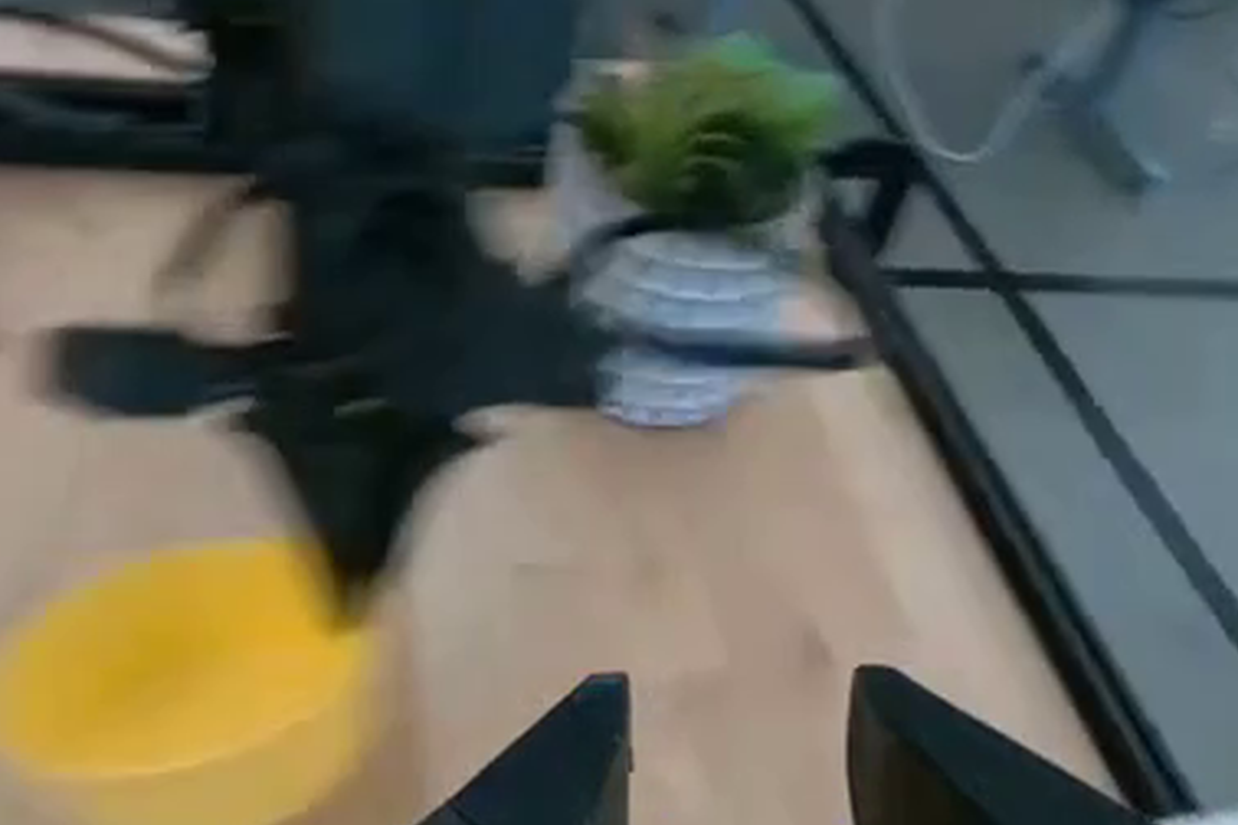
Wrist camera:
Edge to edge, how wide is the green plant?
100 millimeters.

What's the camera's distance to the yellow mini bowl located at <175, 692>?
370 millimeters.

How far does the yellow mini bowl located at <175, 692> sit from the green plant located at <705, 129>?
320 millimeters.

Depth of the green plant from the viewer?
469 millimeters.

